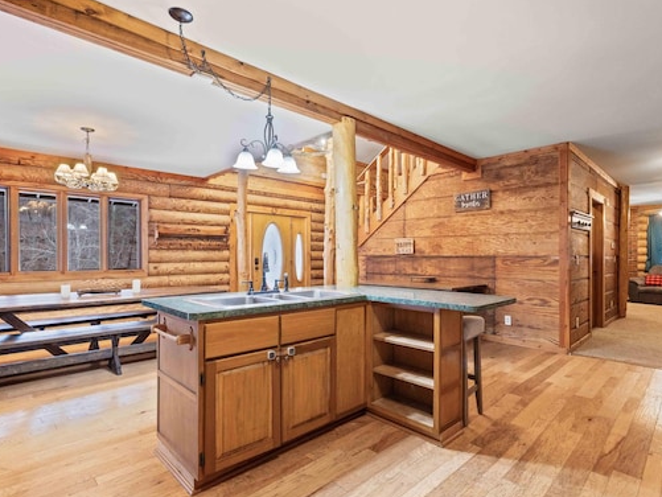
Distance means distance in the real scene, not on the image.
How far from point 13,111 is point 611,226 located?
8.19m

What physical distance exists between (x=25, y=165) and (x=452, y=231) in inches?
234

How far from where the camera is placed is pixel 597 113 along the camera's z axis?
3.40 metres

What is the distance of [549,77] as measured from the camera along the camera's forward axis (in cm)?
276

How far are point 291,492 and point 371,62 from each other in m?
2.72

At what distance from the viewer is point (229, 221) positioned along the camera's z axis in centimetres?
711

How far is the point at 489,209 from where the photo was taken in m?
4.94

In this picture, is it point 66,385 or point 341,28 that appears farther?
point 66,385

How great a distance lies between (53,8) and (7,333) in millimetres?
3349

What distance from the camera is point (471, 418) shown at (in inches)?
106

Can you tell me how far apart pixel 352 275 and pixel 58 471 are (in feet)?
7.56

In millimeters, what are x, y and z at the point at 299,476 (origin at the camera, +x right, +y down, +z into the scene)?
(-167, 1259, 2058)

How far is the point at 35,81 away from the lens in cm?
322

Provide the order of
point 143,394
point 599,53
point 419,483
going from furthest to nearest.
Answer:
point 143,394 → point 599,53 → point 419,483

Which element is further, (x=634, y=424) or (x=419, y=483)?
(x=634, y=424)

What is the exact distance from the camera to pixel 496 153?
15.9 ft

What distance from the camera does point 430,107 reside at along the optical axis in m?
3.42

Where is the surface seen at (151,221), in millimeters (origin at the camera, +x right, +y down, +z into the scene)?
(-2888, -432, 6368)

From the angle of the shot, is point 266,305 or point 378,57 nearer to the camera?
point 266,305

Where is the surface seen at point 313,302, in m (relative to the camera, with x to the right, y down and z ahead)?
(-0.10, 0.34, 2.39)

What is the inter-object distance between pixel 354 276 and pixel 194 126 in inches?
98.1

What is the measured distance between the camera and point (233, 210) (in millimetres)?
7145

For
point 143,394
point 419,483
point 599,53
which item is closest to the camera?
point 419,483
